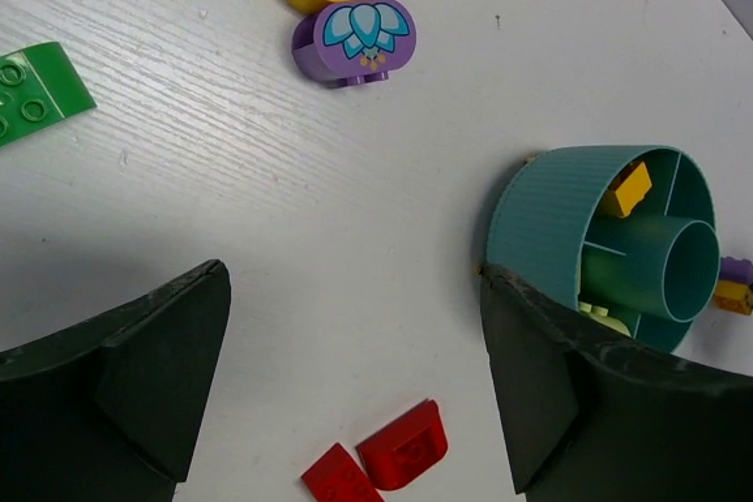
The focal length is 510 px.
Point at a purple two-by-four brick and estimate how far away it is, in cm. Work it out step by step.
Position in the image: (359, 41)
Endpoints: (291, 47), (415, 37)
Apparent size = √((415 − 291)² + (47 − 37)²) = 124 px
True size ≈ 6.9 cm
Depth = focal length × true size ÷ apparent size = 510 × 6.9 ÷ 124 = 28.4 cm
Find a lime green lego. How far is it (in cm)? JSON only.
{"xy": [25, 90], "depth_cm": 21.3}
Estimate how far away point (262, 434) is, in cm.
30.5
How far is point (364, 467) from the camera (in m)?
0.340
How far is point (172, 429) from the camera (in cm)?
10.9
